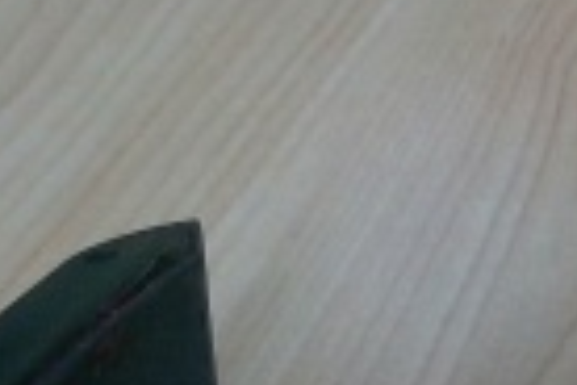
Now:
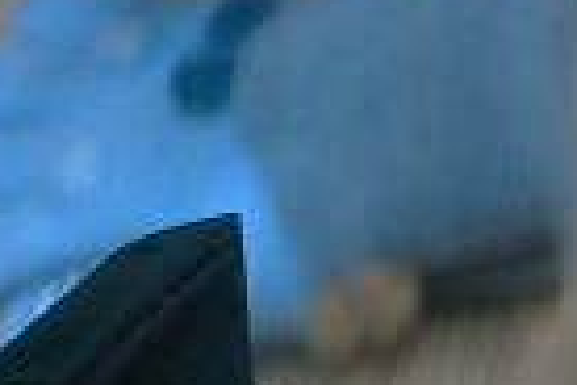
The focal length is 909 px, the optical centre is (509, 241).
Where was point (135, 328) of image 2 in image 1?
on the gripper
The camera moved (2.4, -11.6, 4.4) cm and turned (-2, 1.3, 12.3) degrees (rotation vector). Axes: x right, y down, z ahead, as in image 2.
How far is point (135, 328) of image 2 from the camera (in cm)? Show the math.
Match in image 1: it moves with the camera, so can't triangulate
Depth ≈ 7.7 cm
